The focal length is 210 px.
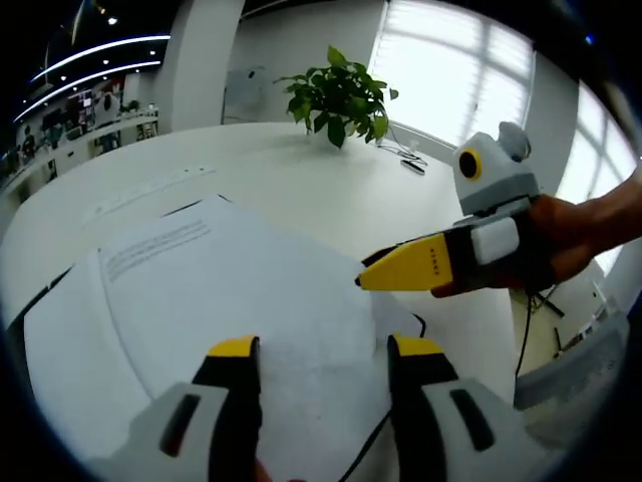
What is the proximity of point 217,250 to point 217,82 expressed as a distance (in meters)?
2.869

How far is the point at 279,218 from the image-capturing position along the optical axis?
27.0 cm

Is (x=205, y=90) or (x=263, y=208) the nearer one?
(x=263, y=208)

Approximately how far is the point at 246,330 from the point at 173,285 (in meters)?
0.077

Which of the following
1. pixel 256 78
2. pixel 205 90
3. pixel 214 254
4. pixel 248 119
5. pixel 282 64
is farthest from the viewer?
pixel 248 119

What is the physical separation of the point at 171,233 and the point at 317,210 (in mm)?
203

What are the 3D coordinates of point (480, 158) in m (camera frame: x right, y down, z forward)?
(0.127, -0.067, 0.127)

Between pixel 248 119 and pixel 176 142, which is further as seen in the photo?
pixel 248 119

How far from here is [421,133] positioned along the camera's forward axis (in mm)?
1802

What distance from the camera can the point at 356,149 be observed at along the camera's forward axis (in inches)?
31.53

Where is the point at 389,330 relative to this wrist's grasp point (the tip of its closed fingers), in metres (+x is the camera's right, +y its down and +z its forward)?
(0.048, 0.012, 0.035)

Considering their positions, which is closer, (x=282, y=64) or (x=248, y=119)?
(x=282, y=64)

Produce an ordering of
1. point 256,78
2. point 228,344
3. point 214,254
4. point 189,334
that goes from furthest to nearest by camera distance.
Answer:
point 256,78 → point 214,254 → point 189,334 → point 228,344

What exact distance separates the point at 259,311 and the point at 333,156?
0.557 metres

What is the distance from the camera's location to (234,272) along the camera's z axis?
0.172 m

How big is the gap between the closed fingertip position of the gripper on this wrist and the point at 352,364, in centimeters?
3.1

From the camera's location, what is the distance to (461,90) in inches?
53.39

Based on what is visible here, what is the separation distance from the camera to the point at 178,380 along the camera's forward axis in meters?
0.087

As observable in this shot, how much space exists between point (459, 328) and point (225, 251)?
255 mm

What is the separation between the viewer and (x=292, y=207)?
0.990ft

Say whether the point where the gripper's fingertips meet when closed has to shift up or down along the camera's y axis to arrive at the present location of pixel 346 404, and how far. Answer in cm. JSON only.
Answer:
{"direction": "down", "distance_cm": 4.2}

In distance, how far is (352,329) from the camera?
0.484 ft

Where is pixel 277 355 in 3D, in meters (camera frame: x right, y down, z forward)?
(-0.031, 0.076, 0.122)

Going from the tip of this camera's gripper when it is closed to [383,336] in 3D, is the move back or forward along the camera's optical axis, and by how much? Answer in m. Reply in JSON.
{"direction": "forward", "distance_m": 0.029}

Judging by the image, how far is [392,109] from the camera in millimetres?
1842

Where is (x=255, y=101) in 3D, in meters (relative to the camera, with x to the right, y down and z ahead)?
(-0.972, -1.977, 2.421)

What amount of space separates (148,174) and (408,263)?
486 millimetres
